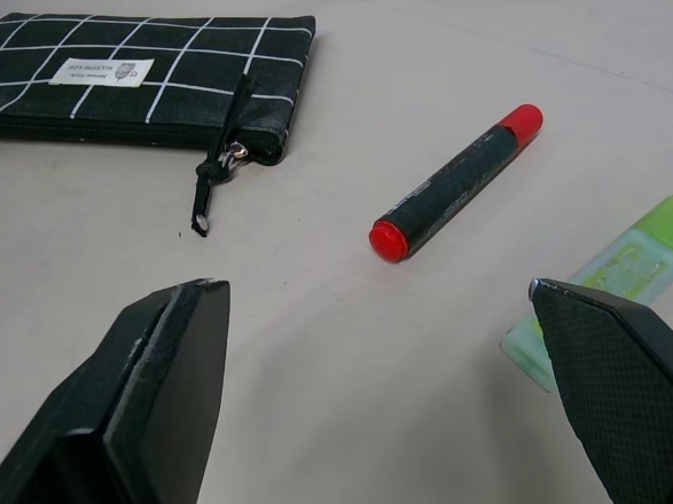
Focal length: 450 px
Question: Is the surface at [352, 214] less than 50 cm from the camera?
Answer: yes

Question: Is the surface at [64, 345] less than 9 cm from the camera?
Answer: no

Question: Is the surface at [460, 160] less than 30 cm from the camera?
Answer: yes

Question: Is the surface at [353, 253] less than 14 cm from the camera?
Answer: no

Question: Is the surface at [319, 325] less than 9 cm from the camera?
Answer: no

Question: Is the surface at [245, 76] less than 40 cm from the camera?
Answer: yes

